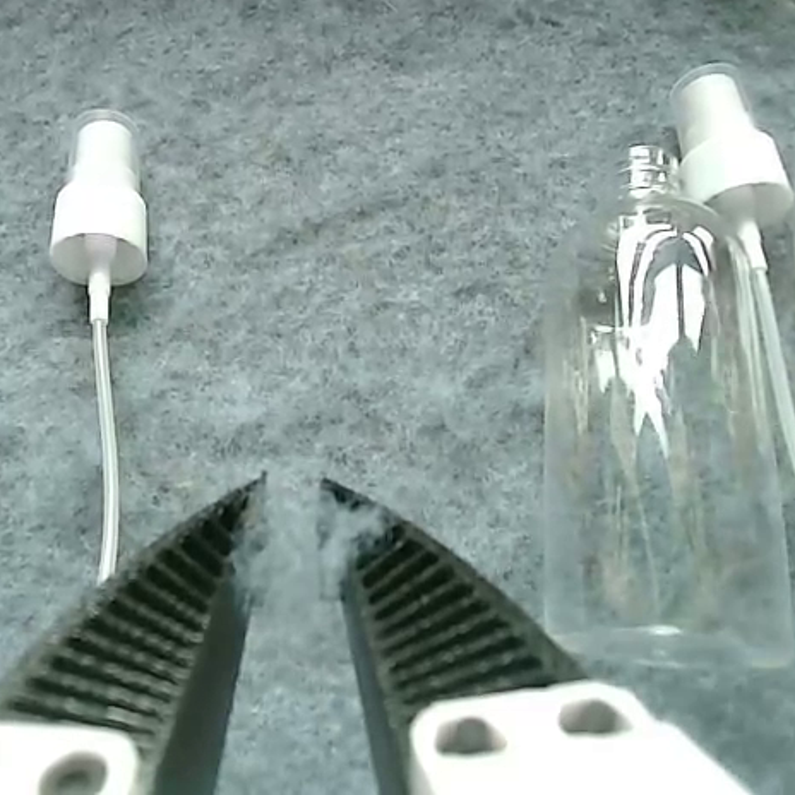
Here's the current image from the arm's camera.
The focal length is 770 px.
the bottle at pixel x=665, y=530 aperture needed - 5.0cm.
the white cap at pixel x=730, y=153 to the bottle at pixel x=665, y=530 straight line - 9.5cm.
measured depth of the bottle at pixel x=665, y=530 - 16.5cm.
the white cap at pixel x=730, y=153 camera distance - 18.9cm.
